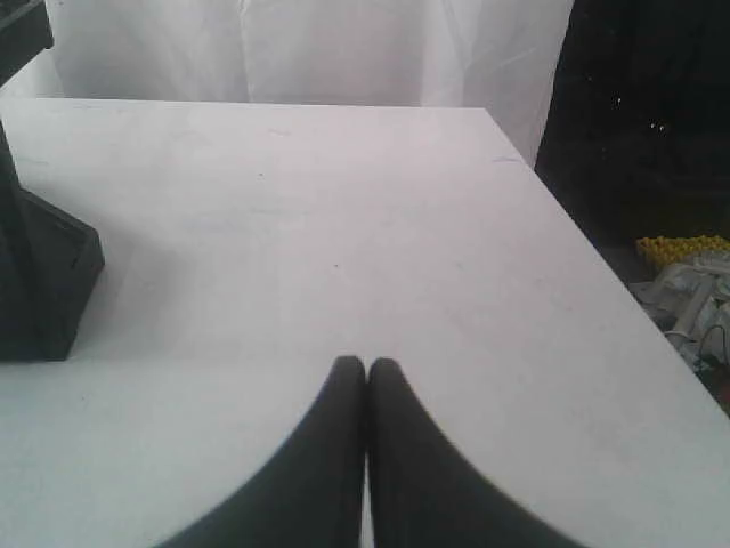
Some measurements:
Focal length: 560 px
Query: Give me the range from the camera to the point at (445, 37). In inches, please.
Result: The depth is 28.8 inches.
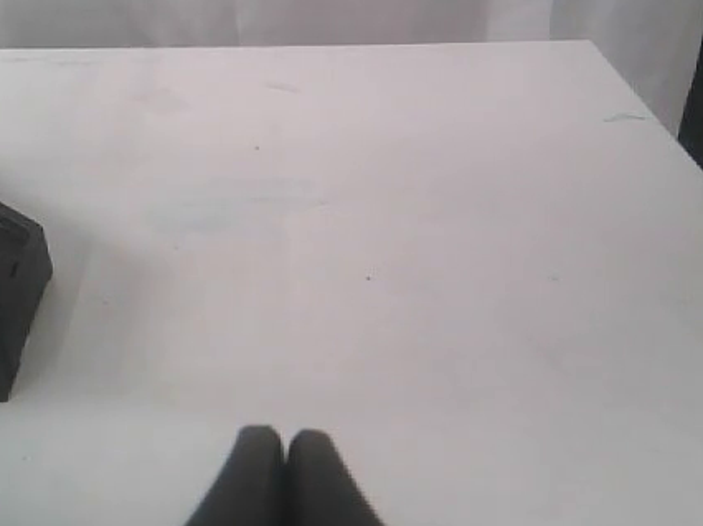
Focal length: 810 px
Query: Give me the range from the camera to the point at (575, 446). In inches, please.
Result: The depth is 13.7 inches.
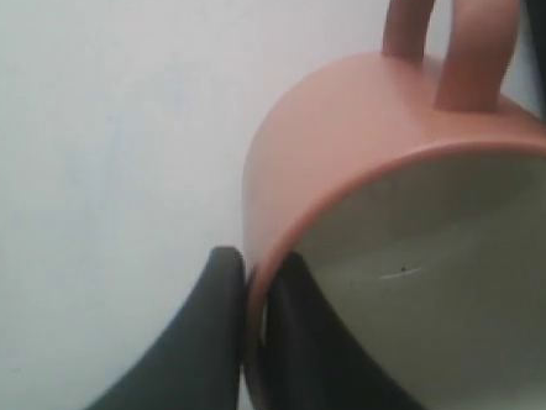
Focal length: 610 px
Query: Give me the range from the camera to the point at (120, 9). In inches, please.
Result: The depth is 7.6 inches.
